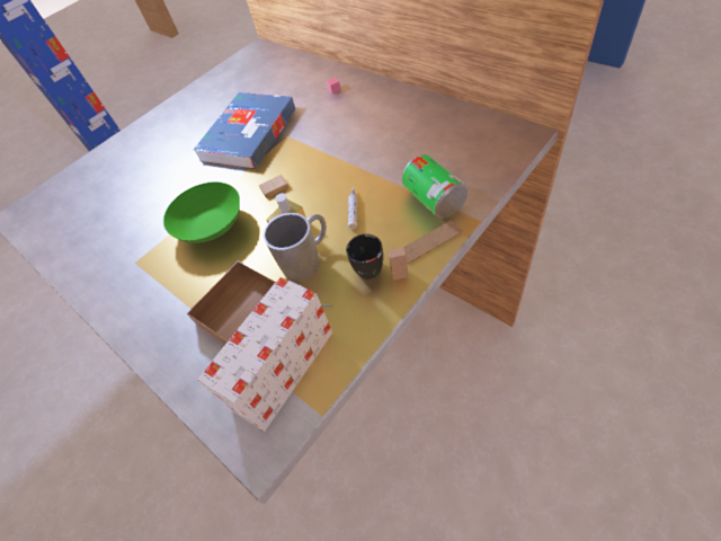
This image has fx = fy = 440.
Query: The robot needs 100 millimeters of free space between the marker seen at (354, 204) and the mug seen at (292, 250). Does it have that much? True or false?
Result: False.
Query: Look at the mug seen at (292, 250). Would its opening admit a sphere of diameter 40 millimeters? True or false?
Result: True.
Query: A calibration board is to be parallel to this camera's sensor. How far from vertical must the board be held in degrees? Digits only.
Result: 53
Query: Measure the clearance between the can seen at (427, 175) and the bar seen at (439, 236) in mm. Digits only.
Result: 8
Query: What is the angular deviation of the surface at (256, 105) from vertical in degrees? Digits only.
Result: 90
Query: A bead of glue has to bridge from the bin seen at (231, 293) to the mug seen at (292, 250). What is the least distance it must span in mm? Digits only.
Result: 25
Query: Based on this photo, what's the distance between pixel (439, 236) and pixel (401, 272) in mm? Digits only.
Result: 111
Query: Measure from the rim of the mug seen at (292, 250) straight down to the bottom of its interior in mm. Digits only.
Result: 94
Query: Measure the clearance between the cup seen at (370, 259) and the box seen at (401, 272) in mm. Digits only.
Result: 11
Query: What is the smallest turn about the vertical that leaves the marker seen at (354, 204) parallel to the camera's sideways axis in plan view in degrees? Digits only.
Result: 90
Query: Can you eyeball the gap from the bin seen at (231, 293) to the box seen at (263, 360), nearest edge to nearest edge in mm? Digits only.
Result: 44
